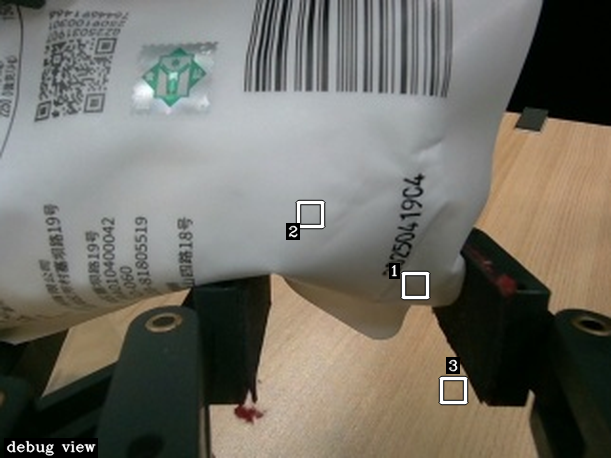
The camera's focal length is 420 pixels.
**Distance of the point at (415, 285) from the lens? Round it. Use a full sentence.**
In this image, the depth of the point at (415, 285) is roughly 0.08m.

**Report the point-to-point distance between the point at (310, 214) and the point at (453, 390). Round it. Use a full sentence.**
Between the point at (310, 214) and the point at (453, 390), the distance is 0.14m.

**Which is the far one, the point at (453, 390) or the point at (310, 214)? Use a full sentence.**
Given the point at (453, 390) and the point at (310, 214), the farther one from the lens is the point at (453, 390).

